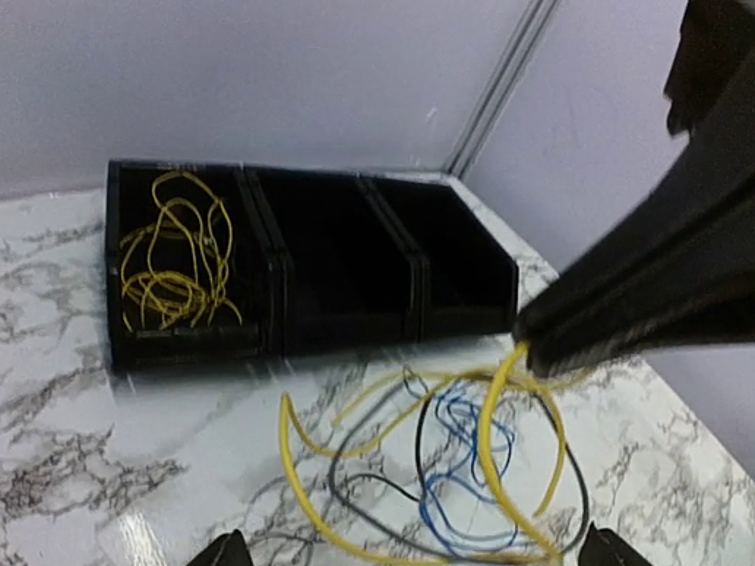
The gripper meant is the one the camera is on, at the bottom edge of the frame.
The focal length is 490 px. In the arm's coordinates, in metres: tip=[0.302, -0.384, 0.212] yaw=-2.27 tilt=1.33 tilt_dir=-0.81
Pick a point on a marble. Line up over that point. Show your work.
Marble: at (82, 481)
Going straight down, the gripper lands: below the picture
Offset right in the picture ≈ -0.131 m
Offset up in the picture ≈ 0.079 m
Picture right, in the arm's axes = (cos(yaw), sin(yaw)) = (cos(-2.27), sin(-2.27)) = (-0.644, -0.765)
Picture up, in the arm's axes = (-sin(yaw), cos(yaw)) = (0.765, -0.644)
Move = offset right * picture right + offset up * picture up = -0.131 * (-0.644, -0.765) + 0.079 * (0.765, -0.644) = (0.145, 0.049) m
New position = tip + move = (0.302, -0.384) + (0.145, 0.049) = (0.447, -0.335) m
Length of the move = sqrt(0.145^2 + 0.049^2) = 0.153 m
Lined up to begin with (within 0.02 m)? 0.153 >= 0.02, so no
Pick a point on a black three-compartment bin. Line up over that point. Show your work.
Black three-compartment bin: at (325, 262)
Going straight down, the gripper lands: below the picture
Offset right in the picture ≈ -0.011 m
Offset up in the picture ≈ 0.362 m
Picture right, in the arm's axes = (cos(yaw), sin(yaw)) = (cos(-2.27), sin(-2.27)) = (-0.644, -0.765)
Picture up, in the arm's axes = (-sin(yaw), cos(yaw)) = (0.765, -0.644)
Move = offset right * picture right + offset up * picture up = -0.011 * (-0.644, -0.765) + 0.362 * (0.765, -0.644) = (0.284, -0.225) m
New position = tip + move = (0.302, -0.384) + (0.284, -0.225) = (0.586, -0.609) m
Length of the move = sqrt(0.284^2 + (-0.225)^2) = 0.362 m
Lined up to begin with (within 0.02 m)? 0.362 >= 0.02, so no
